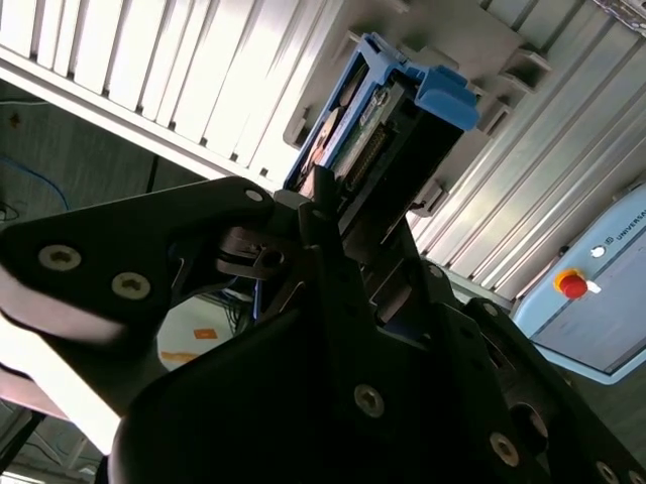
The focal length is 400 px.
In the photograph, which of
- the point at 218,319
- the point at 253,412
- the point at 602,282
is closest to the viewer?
the point at 253,412

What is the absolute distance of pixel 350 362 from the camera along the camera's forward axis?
72 millimetres

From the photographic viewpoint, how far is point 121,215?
84 mm

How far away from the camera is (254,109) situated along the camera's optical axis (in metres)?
0.454

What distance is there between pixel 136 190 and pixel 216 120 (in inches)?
43.17

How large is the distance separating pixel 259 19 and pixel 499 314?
0.395m

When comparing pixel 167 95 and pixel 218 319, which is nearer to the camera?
pixel 167 95

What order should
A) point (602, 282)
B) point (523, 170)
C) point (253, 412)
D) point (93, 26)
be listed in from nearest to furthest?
point (253, 412), point (93, 26), point (523, 170), point (602, 282)

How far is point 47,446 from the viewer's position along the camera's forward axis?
2123mm

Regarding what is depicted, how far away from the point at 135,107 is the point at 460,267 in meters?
0.456

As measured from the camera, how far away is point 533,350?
0.361 feet

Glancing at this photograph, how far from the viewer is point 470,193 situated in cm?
49.0

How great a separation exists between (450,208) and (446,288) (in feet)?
1.329

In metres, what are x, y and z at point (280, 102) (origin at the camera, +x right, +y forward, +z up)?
(-0.047, 0.448, 0.155)

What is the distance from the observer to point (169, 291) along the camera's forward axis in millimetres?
74

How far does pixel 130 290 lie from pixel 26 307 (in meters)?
0.016

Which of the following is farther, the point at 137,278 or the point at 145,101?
the point at 145,101

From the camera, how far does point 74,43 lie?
1.394 ft

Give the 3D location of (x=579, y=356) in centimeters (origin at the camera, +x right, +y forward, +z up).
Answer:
(37.7, 57.8, -17.1)

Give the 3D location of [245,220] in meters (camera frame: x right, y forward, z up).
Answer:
(-0.020, 0.105, 0.005)

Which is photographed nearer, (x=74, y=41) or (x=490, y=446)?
(x=490, y=446)

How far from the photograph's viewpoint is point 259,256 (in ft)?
0.358

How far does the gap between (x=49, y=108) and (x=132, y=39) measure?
111.8 centimetres
